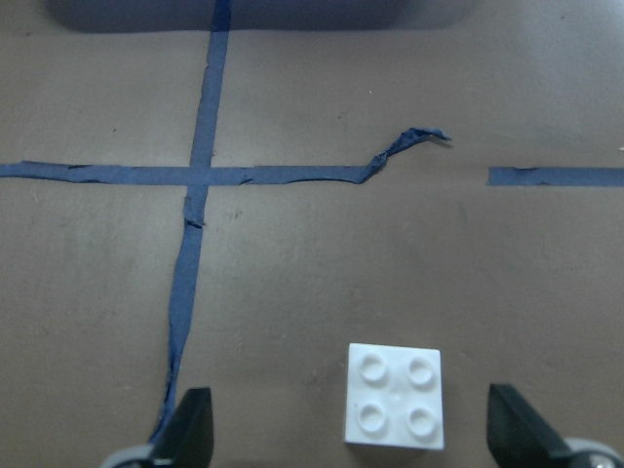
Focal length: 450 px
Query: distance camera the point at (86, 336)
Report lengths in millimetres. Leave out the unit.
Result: 183
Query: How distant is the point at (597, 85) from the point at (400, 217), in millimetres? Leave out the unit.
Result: 133
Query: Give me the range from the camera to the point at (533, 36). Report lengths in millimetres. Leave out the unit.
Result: 250
